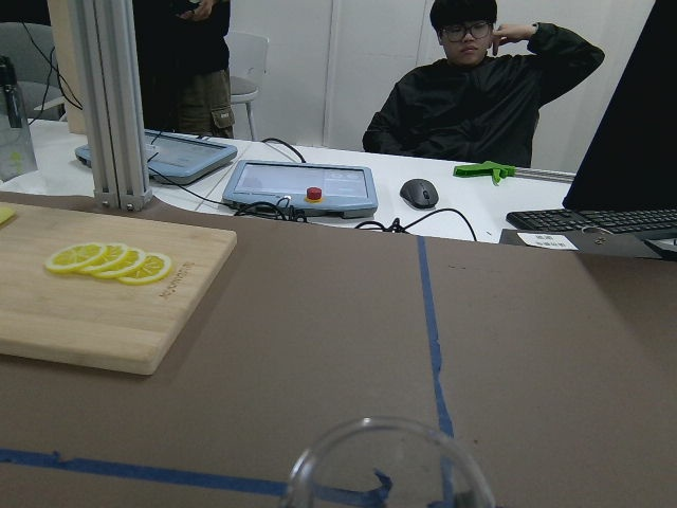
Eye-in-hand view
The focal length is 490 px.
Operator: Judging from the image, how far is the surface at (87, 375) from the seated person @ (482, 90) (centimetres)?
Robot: Looks like 149.3 centimetres.
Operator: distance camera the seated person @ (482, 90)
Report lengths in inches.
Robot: Maybe 62.1 inches.
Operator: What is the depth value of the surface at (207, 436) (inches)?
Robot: It's about 13.9 inches away.
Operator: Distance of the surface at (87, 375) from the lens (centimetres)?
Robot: The surface at (87, 375) sits about 39.3 centimetres away.
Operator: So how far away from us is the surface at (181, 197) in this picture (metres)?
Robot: Close to 0.965 metres.
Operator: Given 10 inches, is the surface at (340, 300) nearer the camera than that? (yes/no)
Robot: No
